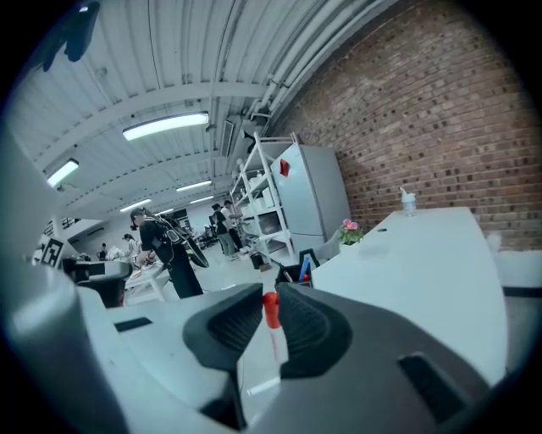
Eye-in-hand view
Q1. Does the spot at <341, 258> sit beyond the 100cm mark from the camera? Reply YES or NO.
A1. NO.

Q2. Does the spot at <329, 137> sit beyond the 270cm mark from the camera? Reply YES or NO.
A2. NO.

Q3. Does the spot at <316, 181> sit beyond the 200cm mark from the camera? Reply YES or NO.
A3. NO.

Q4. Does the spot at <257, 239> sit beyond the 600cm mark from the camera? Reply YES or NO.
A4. NO.

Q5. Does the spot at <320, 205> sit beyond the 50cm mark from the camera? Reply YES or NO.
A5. YES.

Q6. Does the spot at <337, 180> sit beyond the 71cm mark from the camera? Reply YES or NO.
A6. YES.

